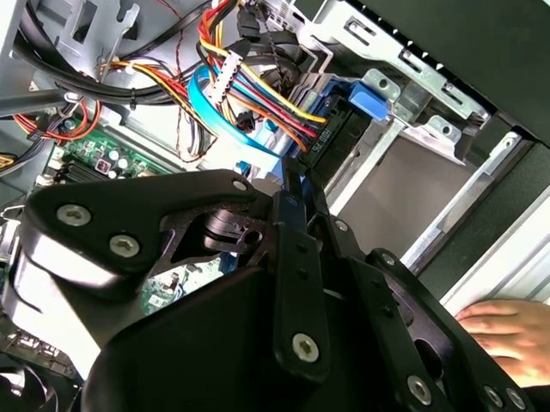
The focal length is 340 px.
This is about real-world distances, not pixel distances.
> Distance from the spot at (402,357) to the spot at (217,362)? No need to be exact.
Straight line: 40 millimeters.
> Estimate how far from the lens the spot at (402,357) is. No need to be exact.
Looks like 73 millimeters.
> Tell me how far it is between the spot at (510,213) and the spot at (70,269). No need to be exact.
Estimated: 164 millimeters.
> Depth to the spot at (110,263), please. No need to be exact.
It's 65 millimeters away.
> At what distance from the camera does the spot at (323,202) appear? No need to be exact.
Estimated at 138 millimeters.
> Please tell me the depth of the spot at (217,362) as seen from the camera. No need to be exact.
Depth: 63 millimeters.
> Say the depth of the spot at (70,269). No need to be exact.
The spot at (70,269) sits about 65 millimeters away.
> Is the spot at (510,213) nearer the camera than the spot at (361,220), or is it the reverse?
The spot at (510,213), it seems.
